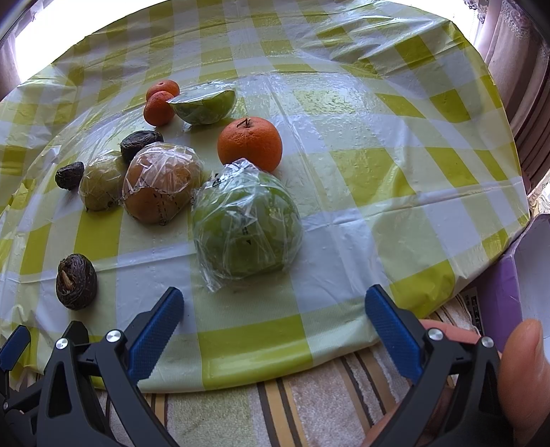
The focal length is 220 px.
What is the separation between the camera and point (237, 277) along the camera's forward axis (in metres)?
0.105

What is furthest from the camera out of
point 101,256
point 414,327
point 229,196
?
point 101,256

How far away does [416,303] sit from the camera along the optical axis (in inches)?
4.28

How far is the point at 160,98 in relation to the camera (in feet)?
0.566

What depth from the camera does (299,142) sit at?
0.174m

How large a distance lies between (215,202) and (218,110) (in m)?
0.111

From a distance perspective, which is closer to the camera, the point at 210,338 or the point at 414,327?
the point at 414,327

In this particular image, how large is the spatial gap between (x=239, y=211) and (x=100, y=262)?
0.393 ft

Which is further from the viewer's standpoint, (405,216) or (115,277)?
(405,216)

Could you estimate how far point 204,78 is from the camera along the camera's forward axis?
10.24 inches

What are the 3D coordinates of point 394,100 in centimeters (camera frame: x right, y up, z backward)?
(15.9, 16.5, -22.9)

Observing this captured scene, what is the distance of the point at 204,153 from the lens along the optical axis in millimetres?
170

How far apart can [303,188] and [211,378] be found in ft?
0.428

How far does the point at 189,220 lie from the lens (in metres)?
0.139

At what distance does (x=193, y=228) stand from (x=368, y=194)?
0.118 m

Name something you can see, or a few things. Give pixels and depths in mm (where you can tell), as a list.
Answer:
- wrapped yellow-green fruit (100,187): 132 mm
- wrapped orange-brown fruit (159,187): 121 mm
- plastic-wrapped green fruit (245,221): 98 mm
- purple box (524,278)

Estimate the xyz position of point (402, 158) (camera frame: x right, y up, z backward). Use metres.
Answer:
(0.116, 0.060, -0.169)

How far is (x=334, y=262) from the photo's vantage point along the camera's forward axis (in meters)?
0.122
